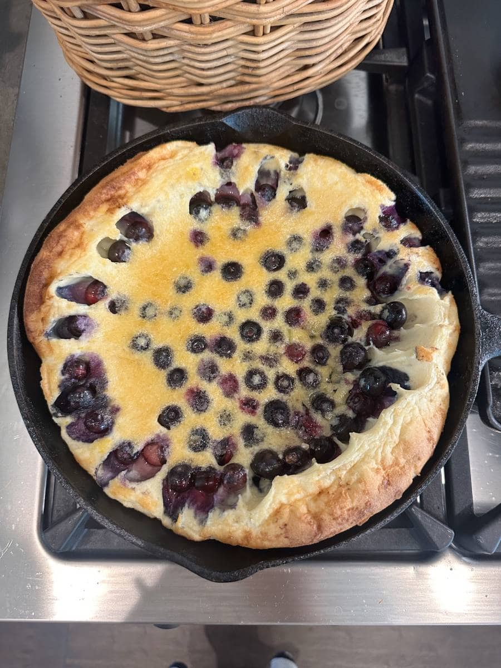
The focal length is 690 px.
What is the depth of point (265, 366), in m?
0.450
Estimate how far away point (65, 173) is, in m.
0.543
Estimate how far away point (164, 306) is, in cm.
45.6
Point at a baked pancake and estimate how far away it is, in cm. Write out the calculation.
Location: (241, 342)
Edge pixels: (44, 241), (435, 442)
Span in pixels = sqrt((435 - 44)^2 + (442 - 241)^2) = 440 px
True span ≈ 28.5 cm
Distance from the camera = focal length * true span / span in pixels = 690 * 28.5 / 440 = 44.7 cm
